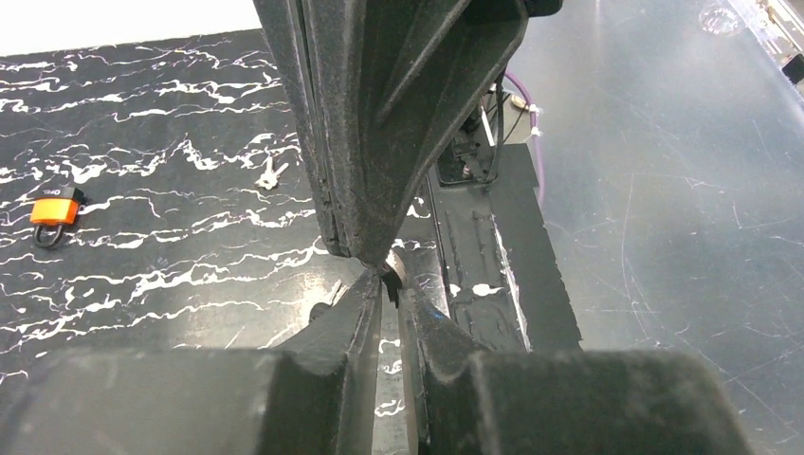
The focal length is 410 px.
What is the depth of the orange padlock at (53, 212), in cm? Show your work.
Real size ≈ 7.5 cm
Endpoints: (37, 244), (67, 186)
Size in pixels = √((67 − 37)² + (244 − 186)²) = 65 px
Distance from the camera = focal length × real size ÷ size in pixels = 410 × 7.5 ÷ 65 = 47.3 cm
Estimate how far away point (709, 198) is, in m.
0.467
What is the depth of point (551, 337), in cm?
40.0
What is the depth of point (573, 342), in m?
0.398
